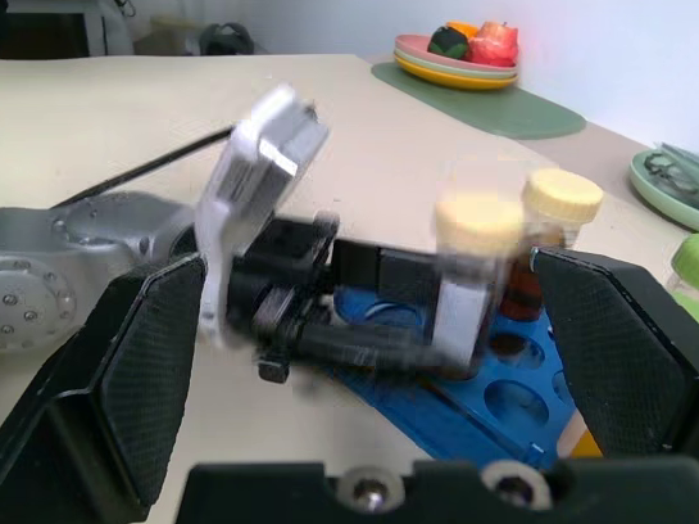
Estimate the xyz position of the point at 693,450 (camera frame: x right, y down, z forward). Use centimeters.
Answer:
(4.3, 2.4, 6.6)

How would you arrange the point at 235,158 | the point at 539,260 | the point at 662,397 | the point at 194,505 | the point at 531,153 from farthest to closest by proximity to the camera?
the point at 531,153 > the point at 235,158 > the point at 539,260 > the point at 662,397 > the point at 194,505

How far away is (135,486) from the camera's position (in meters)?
0.07

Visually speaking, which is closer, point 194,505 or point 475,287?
point 194,505

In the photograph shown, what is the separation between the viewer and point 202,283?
0.10 meters

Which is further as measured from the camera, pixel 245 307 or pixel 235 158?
pixel 245 307

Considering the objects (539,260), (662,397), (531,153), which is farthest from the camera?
(531,153)

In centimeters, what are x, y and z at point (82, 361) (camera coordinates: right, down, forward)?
(-3.4, 1.3, 6.3)

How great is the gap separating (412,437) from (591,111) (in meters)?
0.68

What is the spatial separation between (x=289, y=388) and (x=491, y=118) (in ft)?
1.82

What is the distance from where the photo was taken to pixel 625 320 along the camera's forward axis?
0.08 meters

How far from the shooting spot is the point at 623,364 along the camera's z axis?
0.08m

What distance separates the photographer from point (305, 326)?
0.22 metres

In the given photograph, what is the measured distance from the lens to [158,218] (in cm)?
23.0

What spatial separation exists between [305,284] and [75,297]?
10.0cm

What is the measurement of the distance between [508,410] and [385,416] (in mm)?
60

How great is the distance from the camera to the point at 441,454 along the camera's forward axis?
23.6 centimetres

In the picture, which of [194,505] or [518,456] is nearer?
[194,505]

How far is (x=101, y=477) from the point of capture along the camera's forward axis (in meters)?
0.07

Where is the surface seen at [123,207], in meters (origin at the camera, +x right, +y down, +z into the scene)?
(-0.105, -0.025, 0.234)

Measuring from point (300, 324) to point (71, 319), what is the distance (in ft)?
0.33

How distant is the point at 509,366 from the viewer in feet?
0.84
